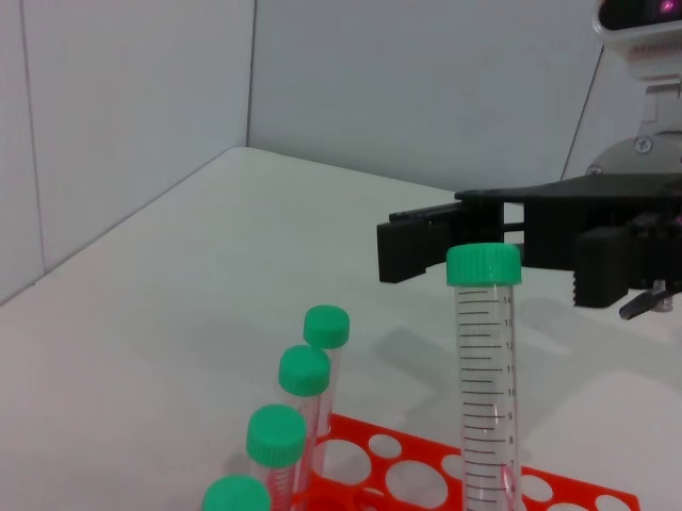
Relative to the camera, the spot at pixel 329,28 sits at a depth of 75 cm.
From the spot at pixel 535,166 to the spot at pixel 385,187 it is 18 cm.
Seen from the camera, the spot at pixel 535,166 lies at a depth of 77 cm.
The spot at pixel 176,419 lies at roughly 39 cm from the camera.
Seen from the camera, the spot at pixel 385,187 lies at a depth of 76 cm.
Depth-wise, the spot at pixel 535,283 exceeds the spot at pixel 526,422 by 17 cm.
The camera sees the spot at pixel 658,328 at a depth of 57 cm.
